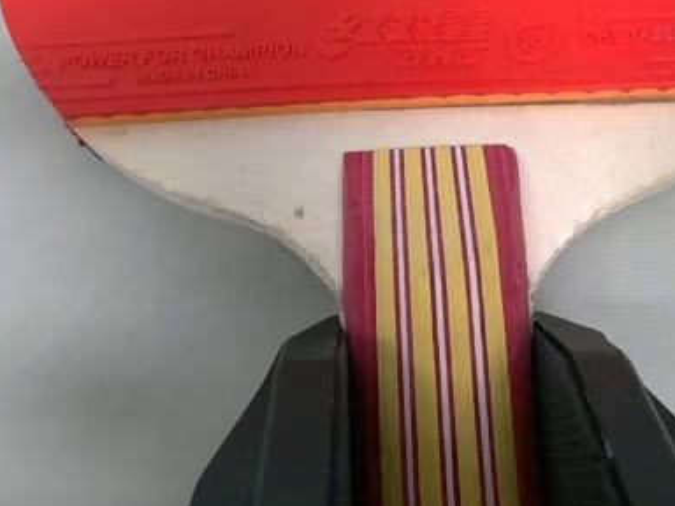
What is the depth value of the spot at x=171, y=116?
A. 0.11 m B. 0.17 m
A
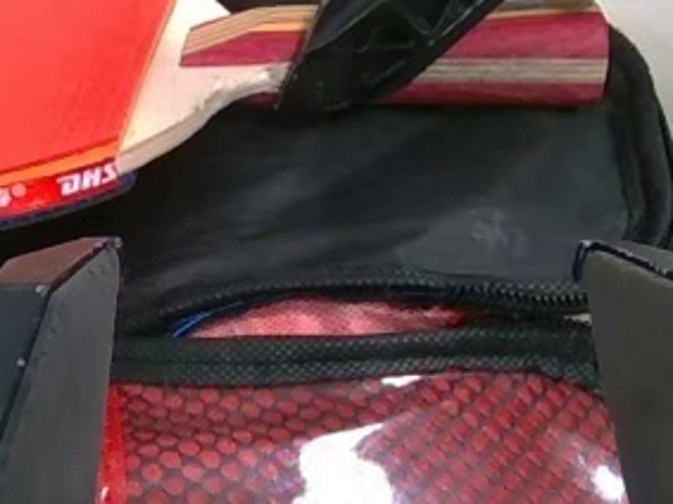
What is the depth value of the spot at x=640, y=490?
A. 0.09 m B. 0.18 m C. 0.66 m D. 0.34 m
A
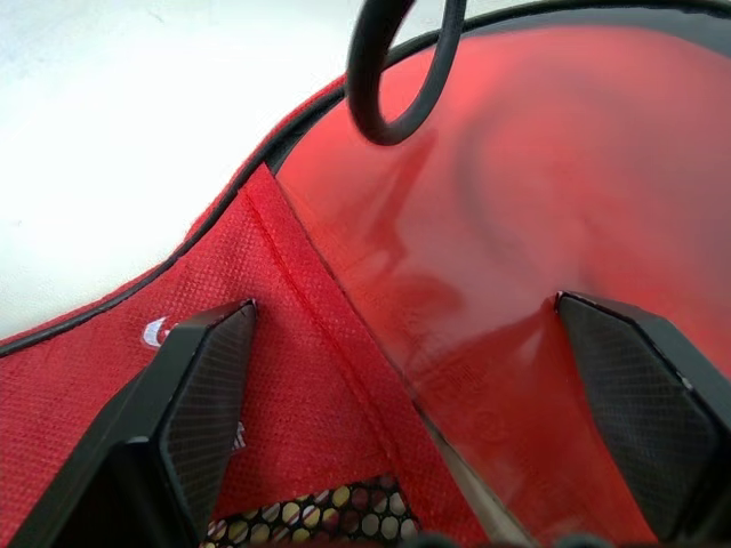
What is the depth value of the spot at x=101, y=414?
A. 0.06 m B. 0.03 m C. 0.02 m
A
